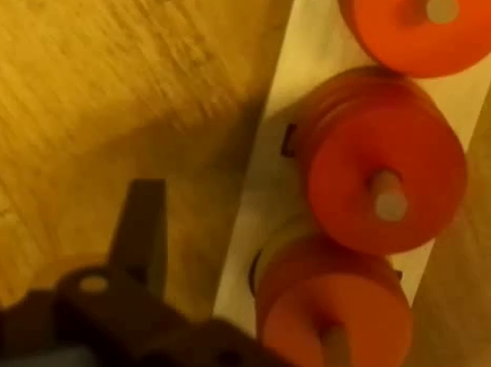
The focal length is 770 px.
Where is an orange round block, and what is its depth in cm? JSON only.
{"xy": [327, 290], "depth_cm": 17.5}
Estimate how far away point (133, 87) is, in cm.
20.5
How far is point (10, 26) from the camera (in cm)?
20.0
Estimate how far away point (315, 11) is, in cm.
18.6
